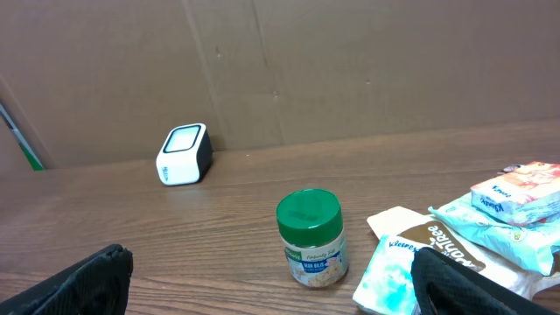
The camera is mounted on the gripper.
A gripper closing on the green-lidded jar needs an opening of about 6.0 cm.
Lengthwise, the green-lidded jar comes in at around 9.9 cm.
The green-lidded jar located at (308, 210) and the teal packet located at (528, 243) are 17.5 cm apart.
